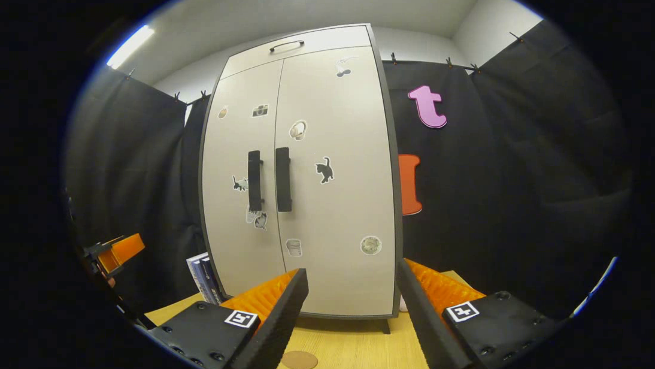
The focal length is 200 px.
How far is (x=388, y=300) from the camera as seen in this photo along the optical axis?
37.7 centimetres

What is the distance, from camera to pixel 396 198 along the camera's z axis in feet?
1.226

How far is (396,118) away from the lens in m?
0.871

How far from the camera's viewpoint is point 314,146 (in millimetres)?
413

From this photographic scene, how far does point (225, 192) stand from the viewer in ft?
1.518

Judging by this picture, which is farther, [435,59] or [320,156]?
[435,59]

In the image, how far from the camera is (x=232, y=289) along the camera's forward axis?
1.563 feet

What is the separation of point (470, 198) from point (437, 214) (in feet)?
0.682

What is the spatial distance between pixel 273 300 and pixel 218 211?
0.459 metres

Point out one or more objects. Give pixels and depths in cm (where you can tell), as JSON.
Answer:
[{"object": "table", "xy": [350, 353]}, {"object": "cabinet", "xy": [302, 175], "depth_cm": 41.7}, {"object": "round brown disc", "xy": [299, 360]}]

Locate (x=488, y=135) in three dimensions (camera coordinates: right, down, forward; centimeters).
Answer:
(86.8, -30.8, 73.3)

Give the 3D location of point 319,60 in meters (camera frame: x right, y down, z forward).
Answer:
(-0.032, -0.385, 0.421)

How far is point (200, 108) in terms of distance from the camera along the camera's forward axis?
39.14 inches

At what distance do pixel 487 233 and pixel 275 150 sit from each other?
108.9 cm

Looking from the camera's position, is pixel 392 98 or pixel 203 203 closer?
pixel 203 203

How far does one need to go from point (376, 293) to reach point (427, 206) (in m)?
0.609

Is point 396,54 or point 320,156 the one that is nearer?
point 320,156

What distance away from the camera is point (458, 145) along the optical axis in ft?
2.592
